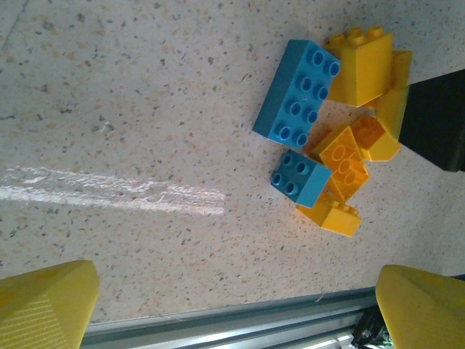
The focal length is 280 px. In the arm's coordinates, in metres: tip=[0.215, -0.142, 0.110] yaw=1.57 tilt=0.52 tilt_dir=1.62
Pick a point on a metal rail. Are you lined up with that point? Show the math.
Metal rail: pixel (218, 323)
Where the gripper would land: (155, 168)
Offset right in the image ≈ 0.038 m
Offset up in the image ≈ -0.172 m
Image right, in the arm's axes = (cos(yaw), sin(yaw)) = (cos(1.57), sin(1.57)) = (0.001, 1.000)
Image up, in the arm's axes = (-sin(yaw), cos(yaw)) = (-1.000, 0.001)
Move = offset right · image right + offset up · image up = 0.038 · (0.001, 1.000) + (-0.172) · (-1.000, 0.001) = (0.172, 0.038) m
Target = tip + move = (0.215, -0.142) + (0.172, 0.038) = (0.387, -0.104) m
Distance to move = √(0.172² + 0.038²) = 0.176 m
Lined up (within 0.02 m)? 0.176 ≥ 0.02, so no
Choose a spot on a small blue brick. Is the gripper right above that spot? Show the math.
Small blue brick: pixel (299, 177)
Where the gripper would land: (155, 168)
Offset right in the image ≈ 0.093 m
Offset up in the image ≈ -0.018 m
Image right, in the arm's axes = (cos(yaw), sin(yaw)) = (cos(1.57), sin(1.57)) = (0.001, 1.000)
Image up, in the arm's axes = (-sin(yaw), cos(yaw)) = (-1.000, 0.001)
Move = offset right · image right + offset up · image up = 0.093 · (0.001, 1.000) + (-0.018) · (-1.000, 0.001) = (0.018, 0.093) m
Target = tip + move = (0.215, -0.142) + (0.018, 0.093) = (0.233, -0.049) m
Distance to move = √(0.018² + 0.093²) = 0.095 m
Lined up (within 0.02 m)? 0.095 ≥ 0.02, so no
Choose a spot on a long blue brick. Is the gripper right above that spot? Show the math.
Long blue brick: pixel (298, 91)
Where the gripper would land: (155, 168)
Offset right in the image ≈ 0.089 m
Offset up in the image ≈ 0.041 m
Image right, in the arm's axes = (cos(yaw), sin(yaw)) = (cos(1.57), sin(1.57)) = (0.001, 1.000)
Image up, in the arm's axes = (-sin(yaw), cos(yaw)) = (-1.000, 0.001)
Move = offset right · image right + offset up · image up = 0.089 · (0.001, 1.000) + 0.041 · (-1.000, 0.001) = (-0.041, 0.089) m
Target = tip + move = (0.215, -0.142) + (-0.041, 0.089) = (0.174, -0.053) m
Distance to move = √((-0.041)² + 0.089²) = 0.098 m
Lined up (within 0.02 m)? 0.098 ≥ 0.02, so no
